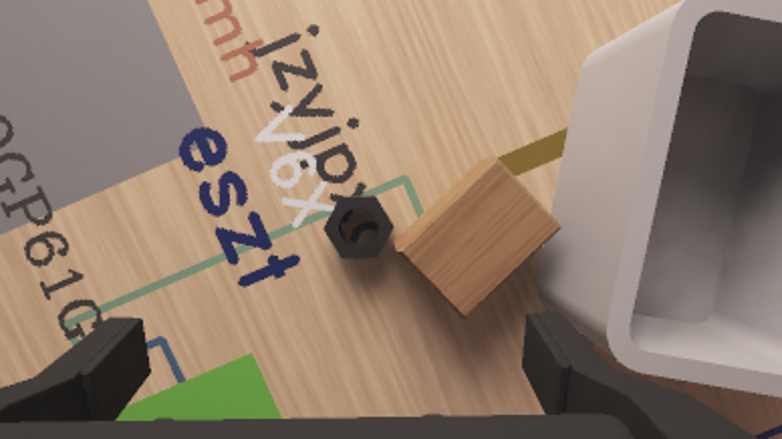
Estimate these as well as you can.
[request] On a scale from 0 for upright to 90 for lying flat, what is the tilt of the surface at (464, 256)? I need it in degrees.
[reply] Roughly 90°.
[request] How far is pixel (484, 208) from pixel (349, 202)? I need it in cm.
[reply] Roughly 5 cm.
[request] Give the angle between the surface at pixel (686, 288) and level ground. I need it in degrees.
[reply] Roughly 0°.
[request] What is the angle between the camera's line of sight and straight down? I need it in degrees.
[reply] Roughly 6°.
